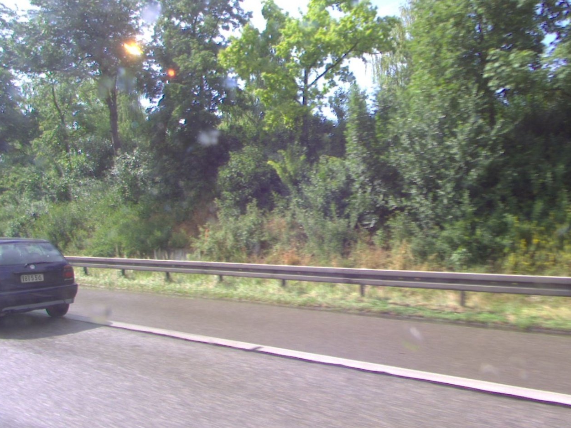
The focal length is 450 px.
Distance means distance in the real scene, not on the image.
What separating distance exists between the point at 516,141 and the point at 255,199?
890 centimetres

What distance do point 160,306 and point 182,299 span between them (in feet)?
3.56

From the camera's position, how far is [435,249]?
455 inches

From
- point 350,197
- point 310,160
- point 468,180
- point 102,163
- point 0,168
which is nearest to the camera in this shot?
point 468,180

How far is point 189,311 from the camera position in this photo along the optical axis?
8722mm

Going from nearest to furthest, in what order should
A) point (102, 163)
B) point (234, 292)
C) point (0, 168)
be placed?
point (234, 292) < point (102, 163) < point (0, 168)

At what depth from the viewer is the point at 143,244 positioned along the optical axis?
57.8 ft

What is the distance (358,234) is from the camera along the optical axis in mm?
13607

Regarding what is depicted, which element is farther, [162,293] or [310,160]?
[310,160]

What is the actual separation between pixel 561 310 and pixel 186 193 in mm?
15013

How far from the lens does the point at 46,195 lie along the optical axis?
2542 centimetres

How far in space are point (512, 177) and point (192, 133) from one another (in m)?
13.1

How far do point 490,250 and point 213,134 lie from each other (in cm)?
1328

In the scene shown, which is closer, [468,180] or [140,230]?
[468,180]

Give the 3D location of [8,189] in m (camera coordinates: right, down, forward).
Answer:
(-17.35, -1.44, 29.57)

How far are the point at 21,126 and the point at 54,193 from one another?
2529 cm

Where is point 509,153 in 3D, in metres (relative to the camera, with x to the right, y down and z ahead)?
(6.18, -1.61, 11.98)

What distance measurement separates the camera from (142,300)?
10106mm

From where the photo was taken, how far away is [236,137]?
22.2 meters

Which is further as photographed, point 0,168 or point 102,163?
point 0,168

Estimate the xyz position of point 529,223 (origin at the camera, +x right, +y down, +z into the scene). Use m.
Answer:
(6.21, 0.22, 10.97)

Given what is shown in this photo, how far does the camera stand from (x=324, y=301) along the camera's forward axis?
354 inches

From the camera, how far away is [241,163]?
55.0ft
